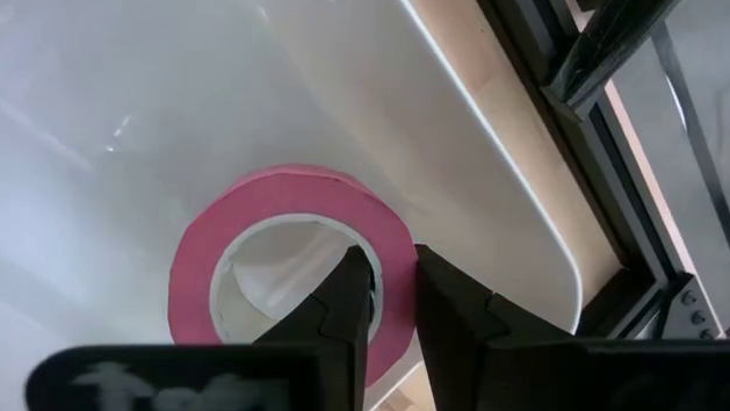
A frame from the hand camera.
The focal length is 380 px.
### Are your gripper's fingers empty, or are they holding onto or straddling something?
The fingers are straddling one side of a pink ring-shaped roll, with one finger in its hole.

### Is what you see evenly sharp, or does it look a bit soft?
The image looks a bit soft, with blurred lettering near the bottom edge.

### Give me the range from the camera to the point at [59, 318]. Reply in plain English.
The depth is 12.8 centimeters.

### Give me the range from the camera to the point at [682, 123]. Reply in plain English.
That's 21.5 centimeters.

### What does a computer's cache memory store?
Frequently used data, for quick access

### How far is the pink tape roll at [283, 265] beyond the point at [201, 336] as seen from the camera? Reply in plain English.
Looks like 5.8 centimeters.

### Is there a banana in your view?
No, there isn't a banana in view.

